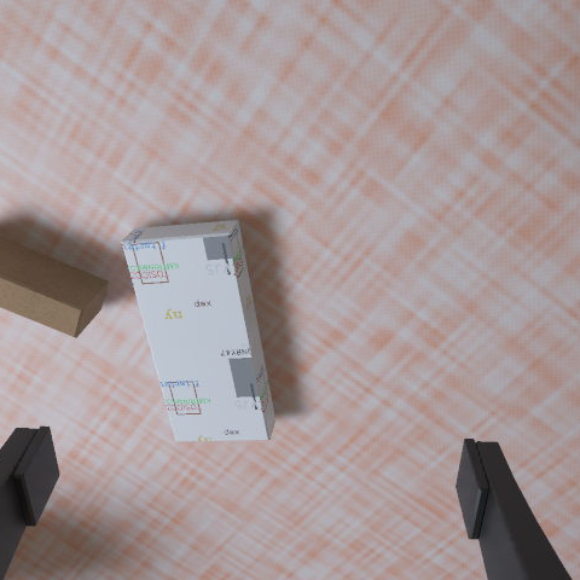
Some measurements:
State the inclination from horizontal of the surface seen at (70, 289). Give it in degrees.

90°

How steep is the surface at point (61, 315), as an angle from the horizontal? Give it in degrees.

0°

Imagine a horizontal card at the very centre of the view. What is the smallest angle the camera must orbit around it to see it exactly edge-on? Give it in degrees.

62°

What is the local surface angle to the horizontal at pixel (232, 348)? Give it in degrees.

0°

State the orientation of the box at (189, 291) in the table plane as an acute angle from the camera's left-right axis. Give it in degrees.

82°

